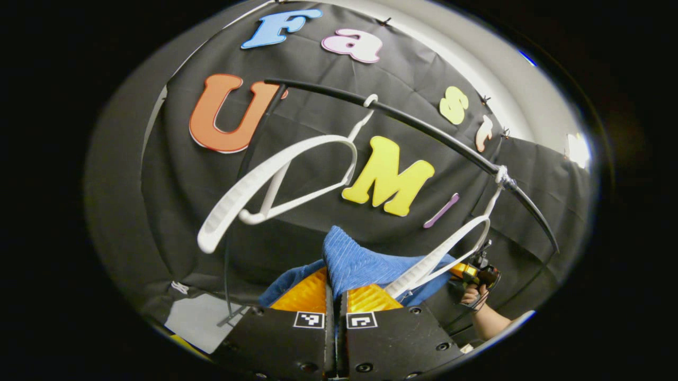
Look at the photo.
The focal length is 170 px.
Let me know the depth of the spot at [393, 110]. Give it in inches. 7.0 in
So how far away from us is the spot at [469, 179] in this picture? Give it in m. 0.710 m
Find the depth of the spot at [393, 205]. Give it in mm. 648 mm
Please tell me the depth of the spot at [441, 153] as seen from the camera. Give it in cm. 59.9 cm
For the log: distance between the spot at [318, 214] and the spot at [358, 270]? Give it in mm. 483 mm
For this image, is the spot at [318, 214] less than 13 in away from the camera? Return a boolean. False
